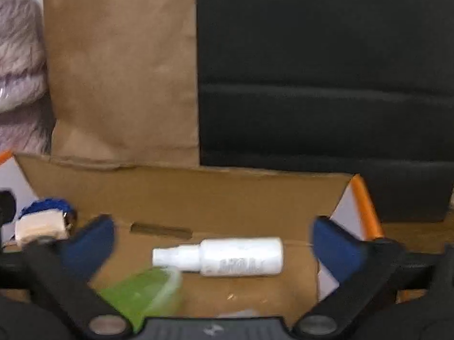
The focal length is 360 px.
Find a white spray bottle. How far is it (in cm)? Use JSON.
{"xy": [221, 256], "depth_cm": 25.2}
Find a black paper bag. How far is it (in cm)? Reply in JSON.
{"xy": [334, 30], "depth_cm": 27.4}
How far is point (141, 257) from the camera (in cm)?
28.5
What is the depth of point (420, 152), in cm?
29.0
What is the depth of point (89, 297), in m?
0.07
